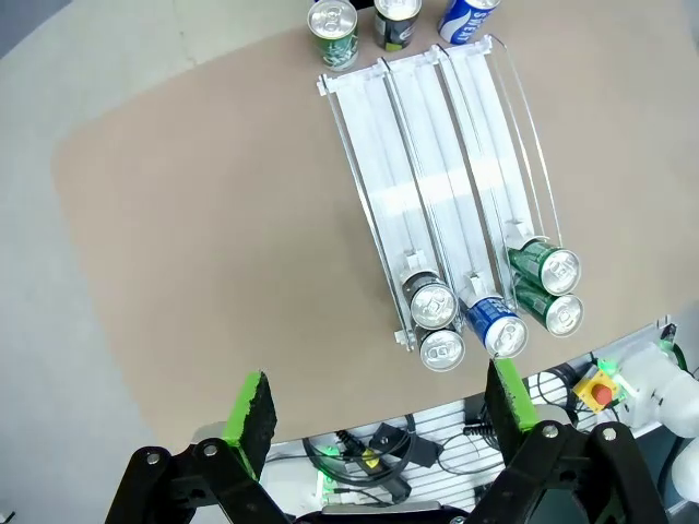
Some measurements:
required jaw opening for the blue can near (500,330): 1.9 inches
